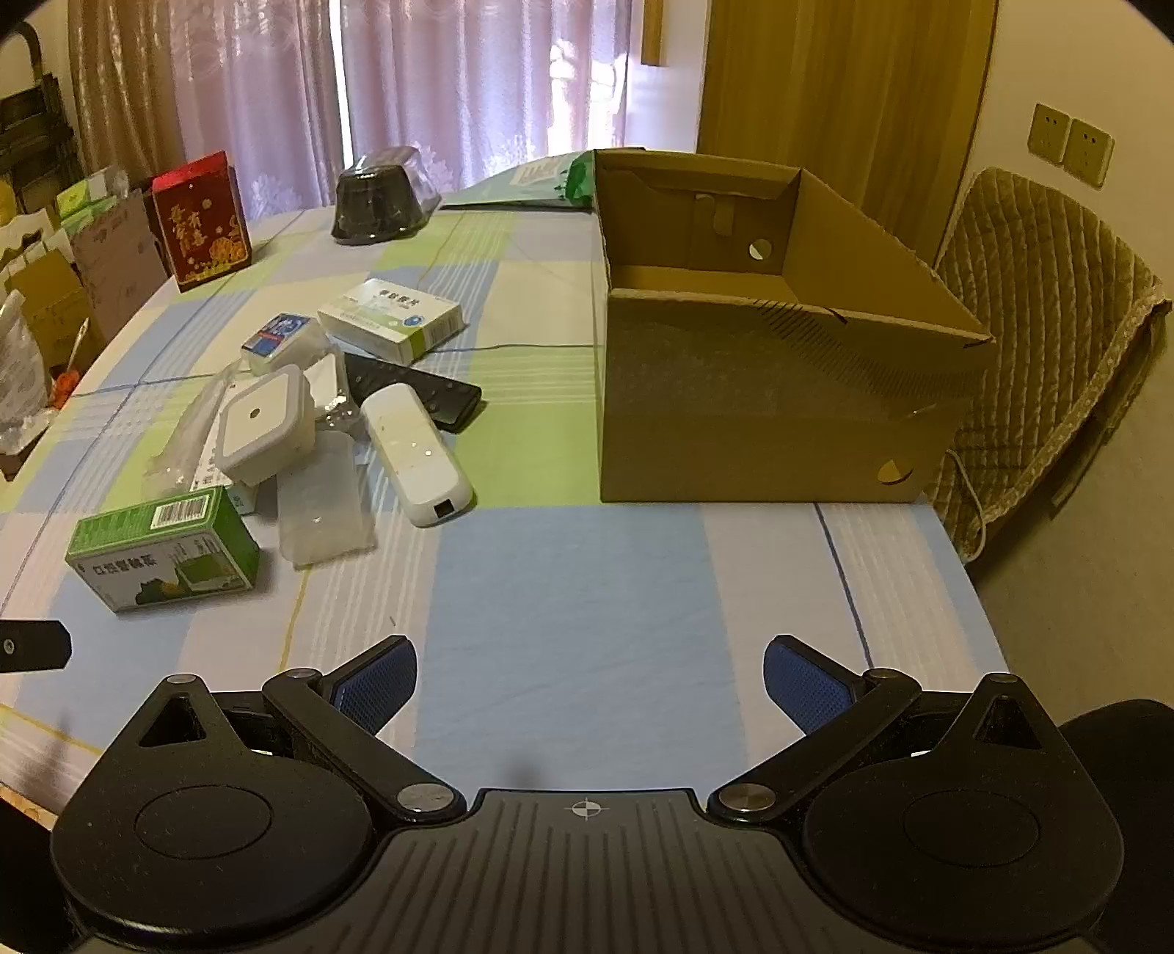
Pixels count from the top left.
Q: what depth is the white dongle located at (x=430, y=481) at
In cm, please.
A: 29.9 cm.
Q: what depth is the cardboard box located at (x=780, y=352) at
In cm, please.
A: 23.5 cm.
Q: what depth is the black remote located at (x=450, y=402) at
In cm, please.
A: 35.5 cm.
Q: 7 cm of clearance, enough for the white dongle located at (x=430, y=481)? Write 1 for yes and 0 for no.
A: 1
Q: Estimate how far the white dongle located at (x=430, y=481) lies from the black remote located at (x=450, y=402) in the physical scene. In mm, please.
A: 79 mm.
